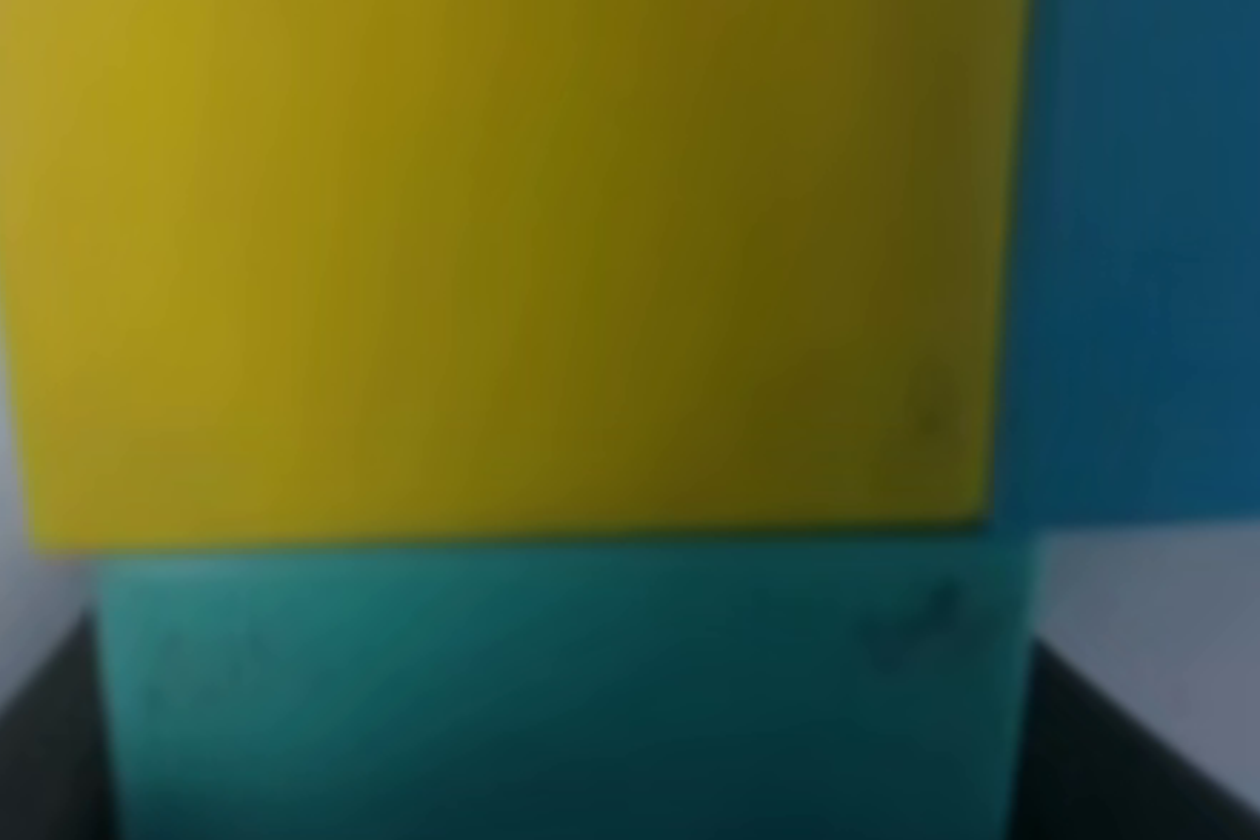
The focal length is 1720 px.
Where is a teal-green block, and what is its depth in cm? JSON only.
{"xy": [561, 695], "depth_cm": 9.0}
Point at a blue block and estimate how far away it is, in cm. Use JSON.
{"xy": [1204, 38], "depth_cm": 8.0}
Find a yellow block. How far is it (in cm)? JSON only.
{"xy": [475, 38], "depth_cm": 7.8}
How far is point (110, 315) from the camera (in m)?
0.082
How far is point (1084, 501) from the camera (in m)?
0.087
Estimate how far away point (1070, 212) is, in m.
0.082
